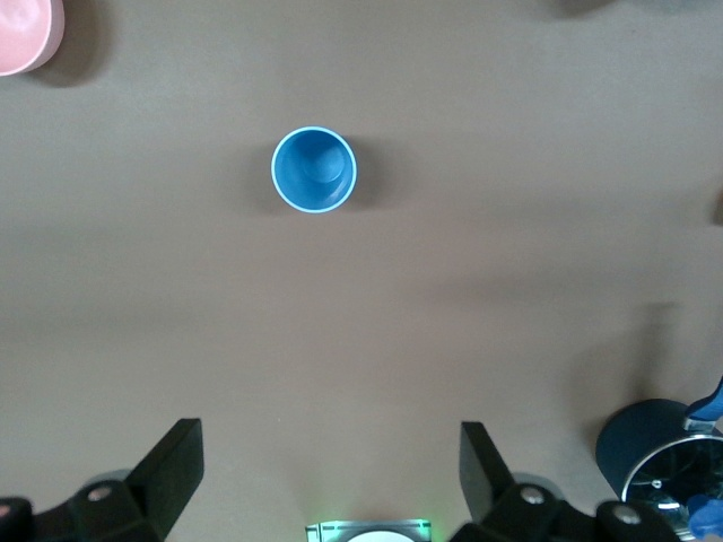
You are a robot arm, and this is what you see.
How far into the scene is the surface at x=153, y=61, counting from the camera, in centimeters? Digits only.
46.6
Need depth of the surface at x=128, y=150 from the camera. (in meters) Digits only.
0.497
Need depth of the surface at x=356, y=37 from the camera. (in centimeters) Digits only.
46.0
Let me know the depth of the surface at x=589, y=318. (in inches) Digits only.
22.4
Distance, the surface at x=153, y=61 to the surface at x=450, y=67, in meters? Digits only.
0.320
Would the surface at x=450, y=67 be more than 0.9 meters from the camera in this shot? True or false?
false
